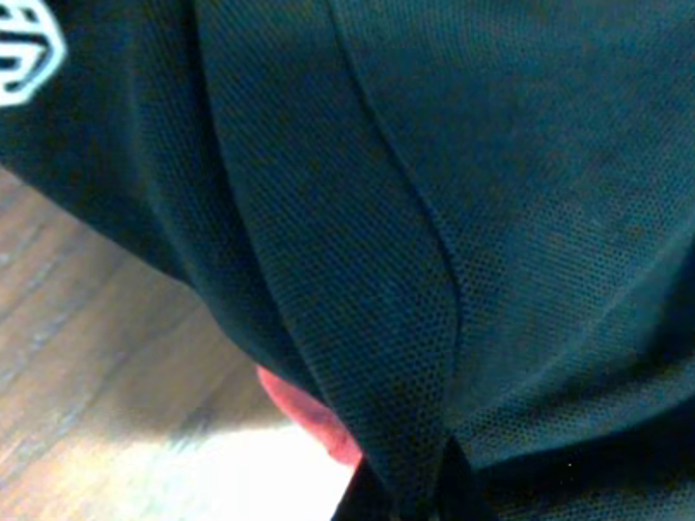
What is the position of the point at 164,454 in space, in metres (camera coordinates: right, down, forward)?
(-0.038, 0.041, 0.121)

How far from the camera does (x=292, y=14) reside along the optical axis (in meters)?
0.089

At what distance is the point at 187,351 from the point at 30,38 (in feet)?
0.202

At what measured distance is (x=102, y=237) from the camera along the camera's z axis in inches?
4.55

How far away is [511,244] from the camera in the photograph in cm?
8.5

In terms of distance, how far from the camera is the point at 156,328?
11.8 centimetres

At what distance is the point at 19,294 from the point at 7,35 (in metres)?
0.048

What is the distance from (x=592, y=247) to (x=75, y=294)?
0.322 feet

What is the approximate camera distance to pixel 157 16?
0.090 metres

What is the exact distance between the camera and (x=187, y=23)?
0.090 meters

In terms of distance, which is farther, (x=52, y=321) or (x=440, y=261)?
(x=52, y=321)

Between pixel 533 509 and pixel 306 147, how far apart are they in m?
0.080

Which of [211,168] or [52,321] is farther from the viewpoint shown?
[52,321]

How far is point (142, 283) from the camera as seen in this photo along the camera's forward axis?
11.7 centimetres

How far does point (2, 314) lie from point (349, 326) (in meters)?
0.077

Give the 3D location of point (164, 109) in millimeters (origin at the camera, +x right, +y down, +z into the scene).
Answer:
(-28, -23, 90)

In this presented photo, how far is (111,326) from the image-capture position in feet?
0.385

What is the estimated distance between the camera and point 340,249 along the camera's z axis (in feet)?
0.270

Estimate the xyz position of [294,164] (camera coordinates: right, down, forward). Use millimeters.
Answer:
(-8, -14, 86)

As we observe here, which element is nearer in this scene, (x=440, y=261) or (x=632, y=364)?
(x=440, y=261)
